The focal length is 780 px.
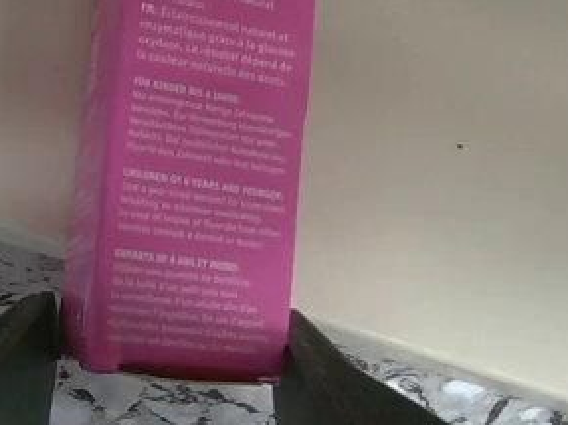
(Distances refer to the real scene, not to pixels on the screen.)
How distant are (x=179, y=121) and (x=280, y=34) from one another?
2.4 centimetres

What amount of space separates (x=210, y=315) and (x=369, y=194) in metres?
0.062

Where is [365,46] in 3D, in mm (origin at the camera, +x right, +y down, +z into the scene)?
(18, -38, 181)

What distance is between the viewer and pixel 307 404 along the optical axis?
0.096m

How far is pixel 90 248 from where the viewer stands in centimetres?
12.5

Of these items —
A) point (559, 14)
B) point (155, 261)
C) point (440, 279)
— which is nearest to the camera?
point (155, 261)

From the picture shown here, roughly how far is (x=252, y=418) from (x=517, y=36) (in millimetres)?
114

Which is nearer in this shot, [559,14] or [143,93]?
[143,93]

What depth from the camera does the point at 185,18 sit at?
0.130 m

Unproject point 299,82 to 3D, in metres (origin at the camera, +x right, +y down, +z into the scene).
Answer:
(0.002, -0.023, 0.137)

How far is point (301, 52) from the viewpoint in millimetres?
138

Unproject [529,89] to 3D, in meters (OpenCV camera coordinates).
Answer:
(0.059, -0.030, 0.198)

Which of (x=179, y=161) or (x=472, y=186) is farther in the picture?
(x=472, y=186)

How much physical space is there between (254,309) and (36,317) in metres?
0.039

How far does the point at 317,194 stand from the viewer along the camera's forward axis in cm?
17.2

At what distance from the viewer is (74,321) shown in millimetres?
129

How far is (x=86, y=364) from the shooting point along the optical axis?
4.72 inches

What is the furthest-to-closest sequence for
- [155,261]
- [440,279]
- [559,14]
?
[559,14] → [440,279] → [155,261]

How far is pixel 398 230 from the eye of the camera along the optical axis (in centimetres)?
17.9

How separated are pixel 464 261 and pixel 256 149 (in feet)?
0.240

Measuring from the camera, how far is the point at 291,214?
135 mm

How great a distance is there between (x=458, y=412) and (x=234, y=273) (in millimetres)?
109
